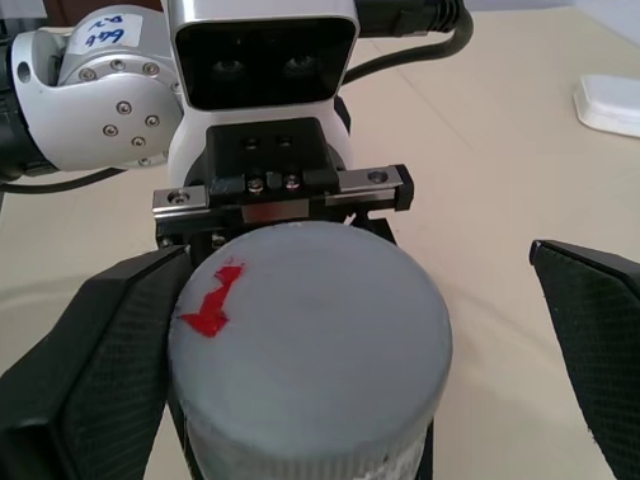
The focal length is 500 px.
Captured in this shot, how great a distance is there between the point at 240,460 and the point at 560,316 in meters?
0.061

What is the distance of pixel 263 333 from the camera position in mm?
85

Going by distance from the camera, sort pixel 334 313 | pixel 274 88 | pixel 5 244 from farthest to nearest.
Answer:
pixel 5 244 → pixel 274 88 → pixel 334 313

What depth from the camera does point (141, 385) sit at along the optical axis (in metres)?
0.074

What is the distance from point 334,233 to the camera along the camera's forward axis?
0.341ft

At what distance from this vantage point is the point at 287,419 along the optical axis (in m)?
0.074

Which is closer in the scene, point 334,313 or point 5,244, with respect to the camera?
point 334,313

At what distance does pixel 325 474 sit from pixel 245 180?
82mm

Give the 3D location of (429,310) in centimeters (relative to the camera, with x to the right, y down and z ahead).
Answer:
(1.9, 1.3, 9.0)

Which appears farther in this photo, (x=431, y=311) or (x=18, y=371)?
(x=431, y=311)

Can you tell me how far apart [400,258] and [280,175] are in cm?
5.1

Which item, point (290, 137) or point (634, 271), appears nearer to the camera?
point (634, 271)

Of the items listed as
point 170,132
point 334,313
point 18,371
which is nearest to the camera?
point 18,371

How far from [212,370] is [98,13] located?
191 mm

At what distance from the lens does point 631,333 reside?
72 millimetres

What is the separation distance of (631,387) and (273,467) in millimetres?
52

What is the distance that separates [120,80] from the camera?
0.634ft

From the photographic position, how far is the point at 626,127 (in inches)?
19.79

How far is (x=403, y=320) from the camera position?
87 millimetres

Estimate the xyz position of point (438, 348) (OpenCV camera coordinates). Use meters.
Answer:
(0.020, 0.018, 0.085)

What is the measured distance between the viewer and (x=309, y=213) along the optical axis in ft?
0.469

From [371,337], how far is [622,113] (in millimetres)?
535

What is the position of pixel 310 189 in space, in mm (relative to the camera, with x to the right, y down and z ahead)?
(-3, -14, 136)
